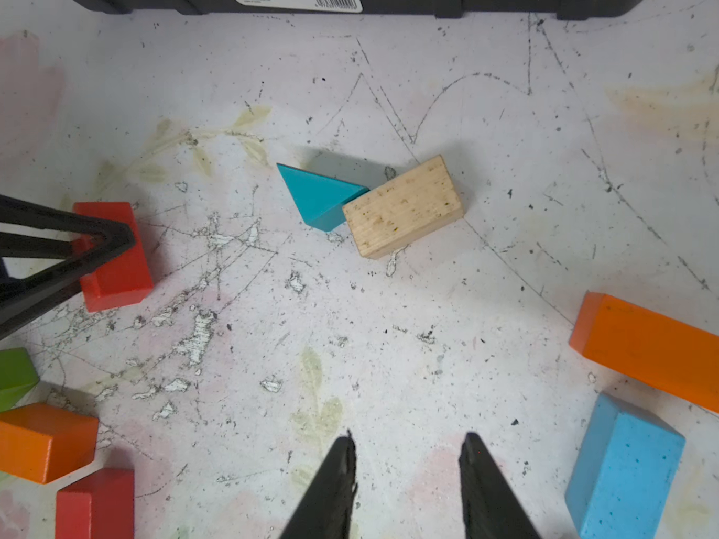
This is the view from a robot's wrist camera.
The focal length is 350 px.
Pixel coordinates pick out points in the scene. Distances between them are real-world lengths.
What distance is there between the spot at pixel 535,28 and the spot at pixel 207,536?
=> Estimated: 36.1 cm.
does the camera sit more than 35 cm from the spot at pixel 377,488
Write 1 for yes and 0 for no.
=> 0
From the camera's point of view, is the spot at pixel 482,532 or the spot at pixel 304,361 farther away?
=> The spot at pixel 304,361 is farther.
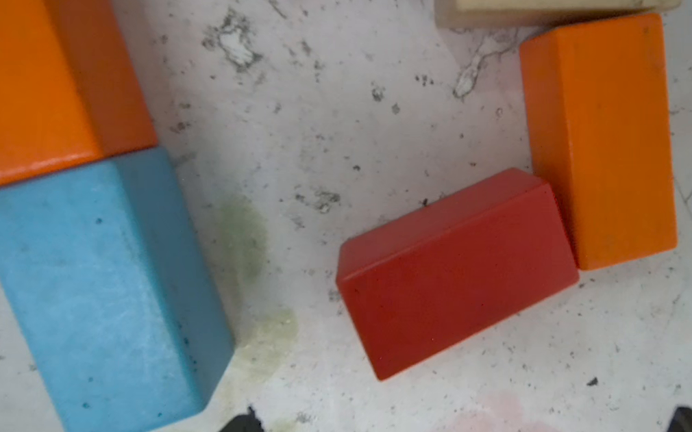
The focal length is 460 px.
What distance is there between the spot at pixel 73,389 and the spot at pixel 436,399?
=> Estimated: 9.5 cm.
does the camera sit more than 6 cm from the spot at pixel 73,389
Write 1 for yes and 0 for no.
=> 1
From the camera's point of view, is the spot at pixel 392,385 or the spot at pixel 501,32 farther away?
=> The spot at pixel 392,385 is farther.
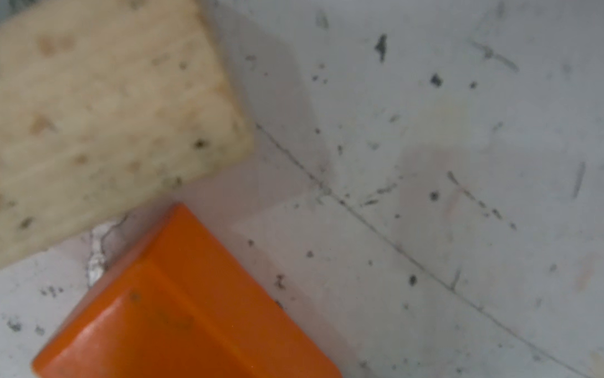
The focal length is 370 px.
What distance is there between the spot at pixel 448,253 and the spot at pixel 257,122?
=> Estimated: 5.4 cm.
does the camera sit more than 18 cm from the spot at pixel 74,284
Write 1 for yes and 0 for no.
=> 0
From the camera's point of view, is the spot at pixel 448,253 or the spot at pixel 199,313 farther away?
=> The spot at pixel 448,253 is farther.
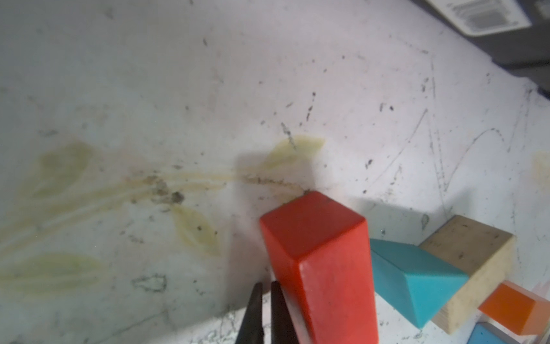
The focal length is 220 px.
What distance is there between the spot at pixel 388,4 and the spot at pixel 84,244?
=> Estimated: 14.0 cm.
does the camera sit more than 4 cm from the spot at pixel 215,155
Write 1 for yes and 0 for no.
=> 1
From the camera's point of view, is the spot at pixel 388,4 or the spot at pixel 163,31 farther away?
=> The spot at pixel 388,4 is farther.
